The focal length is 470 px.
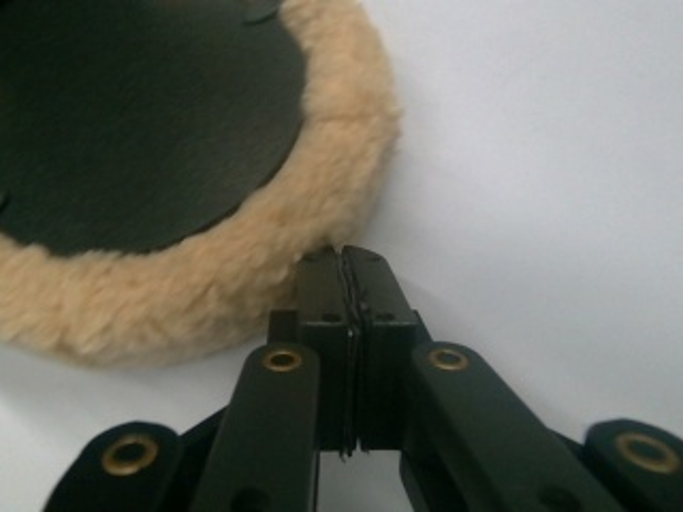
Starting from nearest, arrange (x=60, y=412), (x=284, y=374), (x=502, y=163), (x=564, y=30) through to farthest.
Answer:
(x=284, y=374) < (x=60, y=412) < (x=502, y=163) < (x=564, y=30)

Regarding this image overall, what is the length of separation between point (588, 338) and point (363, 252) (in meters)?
0.059

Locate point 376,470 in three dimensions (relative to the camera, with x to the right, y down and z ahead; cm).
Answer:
(0.7, 4.4, 9.6)

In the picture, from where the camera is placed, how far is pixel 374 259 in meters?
0.094

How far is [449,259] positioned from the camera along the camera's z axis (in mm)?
123

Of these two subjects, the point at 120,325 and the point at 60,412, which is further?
the point at 60,412

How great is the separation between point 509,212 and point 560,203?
0.014m

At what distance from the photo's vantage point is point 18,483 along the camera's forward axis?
9.9 cm

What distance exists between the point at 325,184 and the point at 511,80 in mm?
85

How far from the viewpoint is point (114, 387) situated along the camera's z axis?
0.108 metres

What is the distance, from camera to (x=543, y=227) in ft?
0.415

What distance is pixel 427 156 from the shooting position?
0.448ft

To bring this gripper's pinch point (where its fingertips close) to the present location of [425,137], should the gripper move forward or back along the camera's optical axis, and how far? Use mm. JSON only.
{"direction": "forward", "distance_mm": 27}

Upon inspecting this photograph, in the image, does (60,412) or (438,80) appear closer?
(60,412)

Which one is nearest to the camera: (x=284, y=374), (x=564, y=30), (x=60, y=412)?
(x=284, y=374)

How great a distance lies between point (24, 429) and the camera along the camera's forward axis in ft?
0.341

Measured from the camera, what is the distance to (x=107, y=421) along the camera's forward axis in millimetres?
105

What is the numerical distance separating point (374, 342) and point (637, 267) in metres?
0.084

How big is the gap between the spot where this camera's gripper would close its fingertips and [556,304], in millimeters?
54

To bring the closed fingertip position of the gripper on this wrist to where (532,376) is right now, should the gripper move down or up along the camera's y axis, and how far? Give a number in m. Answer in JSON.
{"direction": "down", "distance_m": 0.021}

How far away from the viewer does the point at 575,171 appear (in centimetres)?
13.4

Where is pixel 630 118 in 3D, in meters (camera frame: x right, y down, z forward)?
(0.083, -0.040, 0.142)

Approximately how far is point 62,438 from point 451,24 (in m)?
0.169

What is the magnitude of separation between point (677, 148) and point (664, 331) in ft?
0.182

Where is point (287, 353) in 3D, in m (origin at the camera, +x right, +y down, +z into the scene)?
(-0.008, 0.015, 0.070)

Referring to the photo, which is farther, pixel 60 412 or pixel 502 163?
pixel 502 163

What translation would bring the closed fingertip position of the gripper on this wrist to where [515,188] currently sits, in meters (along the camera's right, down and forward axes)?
(0.049, -0.025, 0.019)
